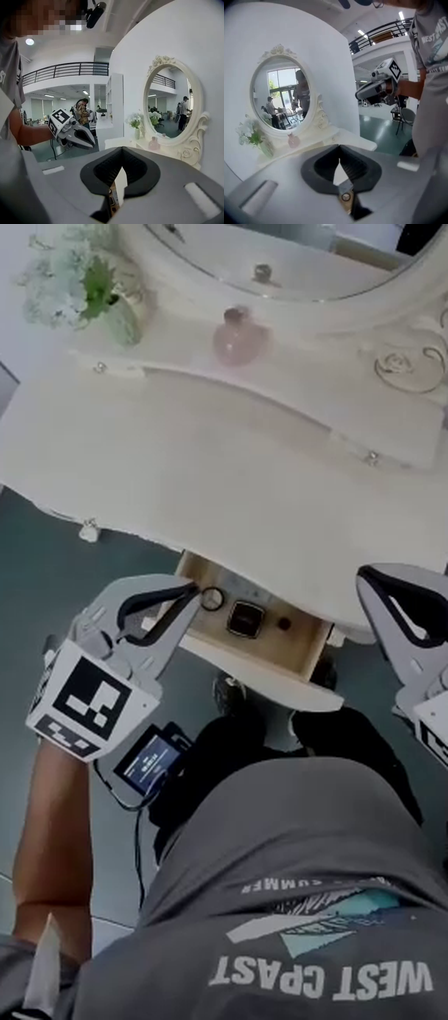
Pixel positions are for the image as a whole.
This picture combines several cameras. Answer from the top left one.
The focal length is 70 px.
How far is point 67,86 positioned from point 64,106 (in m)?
2.630

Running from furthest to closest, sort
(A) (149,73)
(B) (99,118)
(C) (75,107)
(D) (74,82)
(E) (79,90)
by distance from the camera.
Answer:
(E) (79,90) > (D) (74,82) > (B) (99,118) > (C) (75,107) > (A) (149,73)

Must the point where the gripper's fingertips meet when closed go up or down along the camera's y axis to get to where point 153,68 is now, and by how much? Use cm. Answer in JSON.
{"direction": "up", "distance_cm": 43.3}

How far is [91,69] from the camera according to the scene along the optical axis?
125.91 inches

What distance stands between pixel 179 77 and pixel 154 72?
0.811ft

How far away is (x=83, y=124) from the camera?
1889 millimetres

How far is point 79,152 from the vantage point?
1.606m

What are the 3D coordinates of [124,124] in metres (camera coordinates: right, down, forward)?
(0.270, 0.267, 1.366)

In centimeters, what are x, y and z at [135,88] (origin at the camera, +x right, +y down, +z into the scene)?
(31.5, -32.7, 86.1)

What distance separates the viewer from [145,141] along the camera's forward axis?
58.8 centimetres

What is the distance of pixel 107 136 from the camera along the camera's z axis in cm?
140.1

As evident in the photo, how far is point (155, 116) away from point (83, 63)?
4163mm

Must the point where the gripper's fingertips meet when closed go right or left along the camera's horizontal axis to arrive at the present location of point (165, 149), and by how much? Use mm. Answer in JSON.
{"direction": "right", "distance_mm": 395}

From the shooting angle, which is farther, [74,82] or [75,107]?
[74,82]

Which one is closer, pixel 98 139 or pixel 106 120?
pixel 98 139

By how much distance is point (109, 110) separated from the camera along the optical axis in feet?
6.725

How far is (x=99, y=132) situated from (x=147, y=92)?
117.8 centimetres

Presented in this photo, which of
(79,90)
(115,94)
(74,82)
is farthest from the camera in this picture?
(79,90)

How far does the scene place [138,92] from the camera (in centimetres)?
79.2

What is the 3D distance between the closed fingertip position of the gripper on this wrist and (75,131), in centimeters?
21.0

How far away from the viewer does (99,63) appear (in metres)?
3.245

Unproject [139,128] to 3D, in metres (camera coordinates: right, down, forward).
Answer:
(0.295, 0.183, 0.655)

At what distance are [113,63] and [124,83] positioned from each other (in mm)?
1499

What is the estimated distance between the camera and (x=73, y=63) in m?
2.953

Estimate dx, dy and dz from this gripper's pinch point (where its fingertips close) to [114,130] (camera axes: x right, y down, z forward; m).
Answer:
(0.046, 0.341, 1.307)

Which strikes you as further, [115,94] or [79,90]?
[79,90]

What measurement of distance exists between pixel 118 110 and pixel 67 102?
551.3cm
